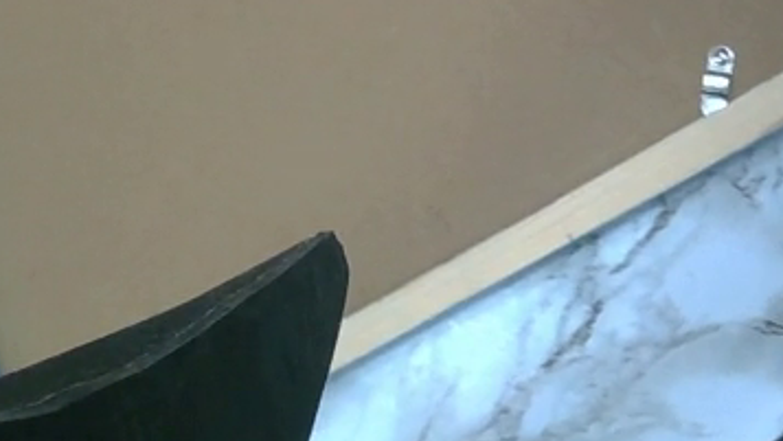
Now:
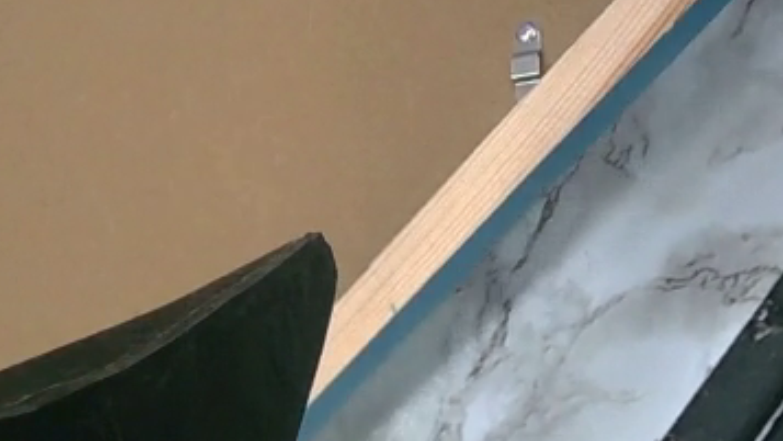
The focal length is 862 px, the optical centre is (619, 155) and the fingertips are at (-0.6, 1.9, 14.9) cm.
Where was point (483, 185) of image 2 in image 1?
[628, 187]
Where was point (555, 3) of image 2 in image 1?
[753, 42]
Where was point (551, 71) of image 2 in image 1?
[735, 102]
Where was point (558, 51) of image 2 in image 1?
[745, 85]
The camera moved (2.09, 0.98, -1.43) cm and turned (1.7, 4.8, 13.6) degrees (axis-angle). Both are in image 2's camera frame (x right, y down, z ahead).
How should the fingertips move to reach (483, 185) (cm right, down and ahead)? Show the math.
Match in image 1: (628, 187)
Lens distortion: small
With the camera's turn undone = (628, 187) rotated by (-1.7, -4.8, -13.6) degrees = (567, 218)
Shift in x = 567 - 483 = 84 px
Pixels from centre = 567 - 619 = -52 px
Depth = (focal length * move right - pixels from centre * move ahead) / shift = (862 * 2.09 - (-52) * (-1.43)) / 84 = (1801.58 - 74.36) / 84 = 1727.22 / 84 = 20.6 cm
Right of the camera = (x - centre x) * depth / focal length = (483 - 619) * 20.6 / 862 = -3.3 cm
Down from the camera = (y - centre y) * depth / focal length = (185 - 155) * 20.6 / 862 = 0.7 cm
Offset = (right, down, depth) - fingertips = (-3.3, 0.7, 20.6) - (-0.6, 1.9, 14.9) = (-2.7, -1.2, 5.7) cm
Would closing now pinch that exact spot? no
